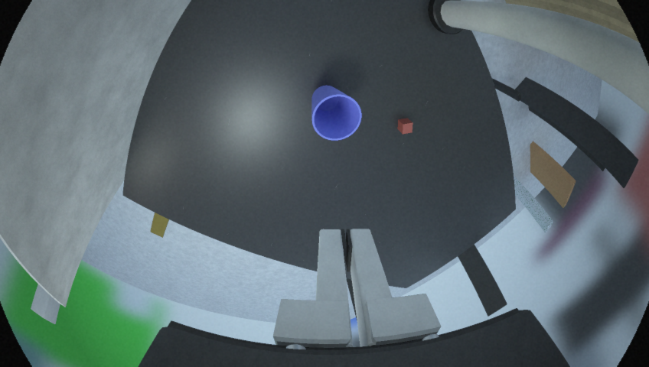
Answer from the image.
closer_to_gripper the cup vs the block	The cup.
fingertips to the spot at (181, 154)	43.8cm.
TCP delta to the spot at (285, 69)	8.3cm to the left, 14.8cm up, 28.2cm forward.
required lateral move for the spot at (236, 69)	Left.
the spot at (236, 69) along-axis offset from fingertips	26.3cm.
